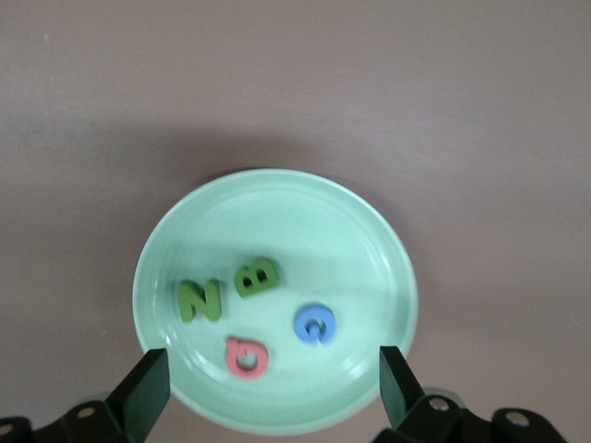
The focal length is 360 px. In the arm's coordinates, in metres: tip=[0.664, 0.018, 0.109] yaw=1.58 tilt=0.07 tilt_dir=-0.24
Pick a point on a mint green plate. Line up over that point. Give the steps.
Mint green plate: pixel (339, 256)
Spot straight below the gripper: (284, 277)
Gap right in the picture: about 0.040 m
Gap up in the picture: about 0.017 m
Picture right, in the arm's axes = (cos(yaw), sin(yaw)) = (cos(1.58), sin(1.58)) = (-0.009, 1.000)
Picture up, in the arm's axes = (-sin(yaw), cos(yaw)) = (-1.000, -0.009)
Move = gap right * picture right + gap up * picture up = 0.040 * (-0.009, 1.000) + 0.017 * (-1.000, -0.009) = (-0.017, 0.040) m
New position = tip + move = (0.664, 0.018) + (-0.017, 0.040) = (0.647, 0.058) m
Distance to move = sqrt((-0.017)^2 + 0.040^2) = 0.043 m
Lined up already (within 0.02 m)? 0.043 >= 0.02, so no
